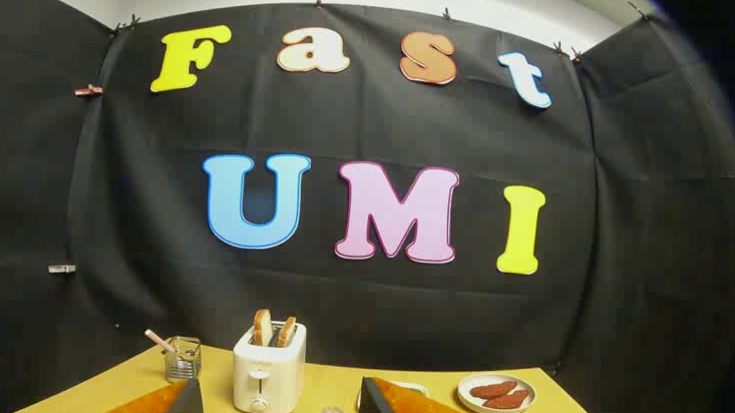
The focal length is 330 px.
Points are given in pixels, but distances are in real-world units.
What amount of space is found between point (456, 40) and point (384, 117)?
1.834ft

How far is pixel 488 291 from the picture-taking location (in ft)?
3.112

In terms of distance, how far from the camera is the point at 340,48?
1.038 metres

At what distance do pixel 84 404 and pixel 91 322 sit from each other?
55.4 centimetres

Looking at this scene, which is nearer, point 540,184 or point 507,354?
point 507,354

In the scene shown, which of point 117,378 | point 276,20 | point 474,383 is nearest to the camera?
point 117,378

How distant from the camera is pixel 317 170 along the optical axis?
0.934 metres

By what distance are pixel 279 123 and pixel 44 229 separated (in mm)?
835

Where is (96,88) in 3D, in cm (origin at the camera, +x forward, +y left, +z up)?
(85.7, 96.2, 57.6)

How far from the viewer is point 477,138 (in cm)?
103.1

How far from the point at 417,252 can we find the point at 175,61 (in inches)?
44.12

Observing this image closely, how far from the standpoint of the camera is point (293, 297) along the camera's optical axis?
2.834ft

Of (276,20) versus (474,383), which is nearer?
(474,383)

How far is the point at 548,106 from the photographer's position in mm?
1120

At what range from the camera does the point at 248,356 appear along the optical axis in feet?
1.541

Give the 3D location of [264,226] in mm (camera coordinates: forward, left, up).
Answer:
(886, 287, -60)

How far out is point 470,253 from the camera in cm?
95.5
